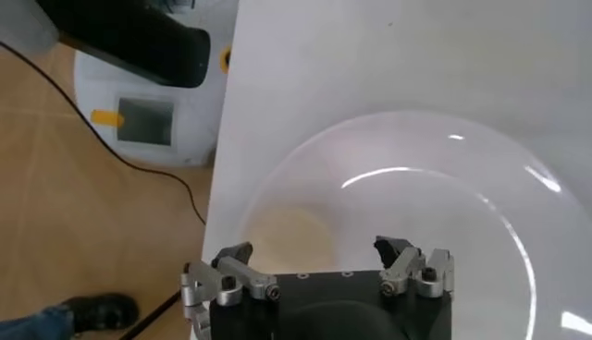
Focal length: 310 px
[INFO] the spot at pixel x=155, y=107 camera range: 81.9 cm
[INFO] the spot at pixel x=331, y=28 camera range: 30.5 cm
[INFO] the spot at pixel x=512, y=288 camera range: 26.7 cm
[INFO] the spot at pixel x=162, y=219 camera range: 102.4 cm
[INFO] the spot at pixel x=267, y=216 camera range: 27.4 cm
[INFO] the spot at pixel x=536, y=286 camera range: 26.5 cm
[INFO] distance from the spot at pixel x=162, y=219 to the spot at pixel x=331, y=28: 92.0 cm
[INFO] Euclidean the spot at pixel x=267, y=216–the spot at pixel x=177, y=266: 87.1 cm
